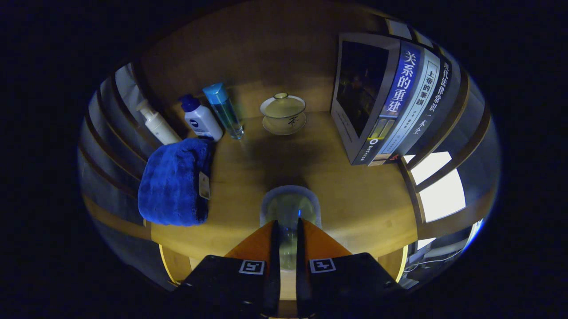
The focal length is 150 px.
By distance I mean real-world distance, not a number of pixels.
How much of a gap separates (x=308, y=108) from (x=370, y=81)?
0.665ft

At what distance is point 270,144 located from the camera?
287 mm

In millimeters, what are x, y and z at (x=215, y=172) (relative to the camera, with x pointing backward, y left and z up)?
(-260, 143, -15)

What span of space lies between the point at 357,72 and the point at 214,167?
0.318 m

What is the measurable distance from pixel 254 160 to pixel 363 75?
0.246 m

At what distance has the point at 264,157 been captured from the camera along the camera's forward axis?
271mm

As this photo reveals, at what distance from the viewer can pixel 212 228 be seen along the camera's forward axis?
0.201m

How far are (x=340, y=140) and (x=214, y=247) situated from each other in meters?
0.332

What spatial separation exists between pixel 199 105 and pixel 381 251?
441mm

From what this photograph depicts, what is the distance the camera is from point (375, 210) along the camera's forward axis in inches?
7.86

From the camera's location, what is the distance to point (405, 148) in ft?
0.623

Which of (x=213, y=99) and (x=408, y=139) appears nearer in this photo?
(x=408, y=139)

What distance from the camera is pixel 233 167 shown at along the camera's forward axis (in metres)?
0.264

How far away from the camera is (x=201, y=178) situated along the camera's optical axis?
211mm

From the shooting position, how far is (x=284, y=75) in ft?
0.769

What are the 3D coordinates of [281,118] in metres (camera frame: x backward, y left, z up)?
(-0.240, 0.012, 0.094)

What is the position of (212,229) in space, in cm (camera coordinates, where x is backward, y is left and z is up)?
(-20.0, 13.0, -12.5)

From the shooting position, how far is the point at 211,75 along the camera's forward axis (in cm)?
20.7

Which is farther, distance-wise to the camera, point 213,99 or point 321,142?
point 321,142

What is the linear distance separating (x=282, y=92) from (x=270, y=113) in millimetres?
81

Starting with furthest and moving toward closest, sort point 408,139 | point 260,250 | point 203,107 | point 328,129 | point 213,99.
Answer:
point 328,129 > point 203,107 > point 213,99 > point 408,139 > point 260,250

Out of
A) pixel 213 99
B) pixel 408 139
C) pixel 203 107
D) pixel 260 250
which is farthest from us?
pixel 203 107

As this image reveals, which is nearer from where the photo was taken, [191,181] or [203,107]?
[191,181]
